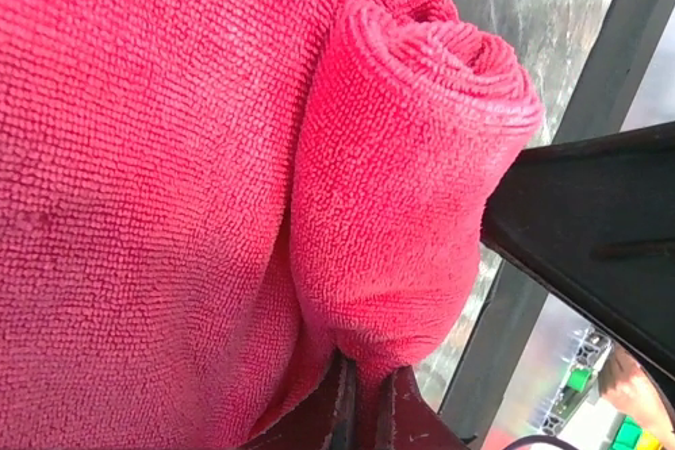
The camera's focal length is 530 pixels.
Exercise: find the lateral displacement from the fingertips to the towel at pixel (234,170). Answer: left: 2.4 cm
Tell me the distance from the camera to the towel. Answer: 9.7 cm
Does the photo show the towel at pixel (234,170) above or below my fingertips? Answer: above
